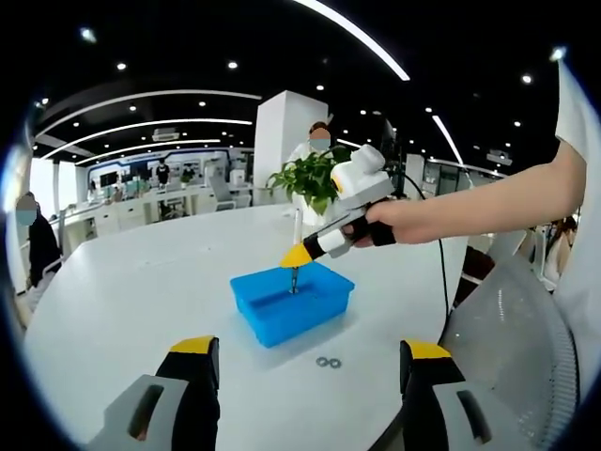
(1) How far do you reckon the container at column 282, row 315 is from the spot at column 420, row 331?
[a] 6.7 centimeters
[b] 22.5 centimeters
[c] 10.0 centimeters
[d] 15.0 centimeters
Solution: b
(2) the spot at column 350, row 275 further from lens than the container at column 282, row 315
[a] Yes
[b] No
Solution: a
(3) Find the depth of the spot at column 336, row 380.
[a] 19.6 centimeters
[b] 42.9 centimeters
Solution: a
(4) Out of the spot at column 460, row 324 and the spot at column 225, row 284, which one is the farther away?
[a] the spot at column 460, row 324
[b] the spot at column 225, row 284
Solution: b
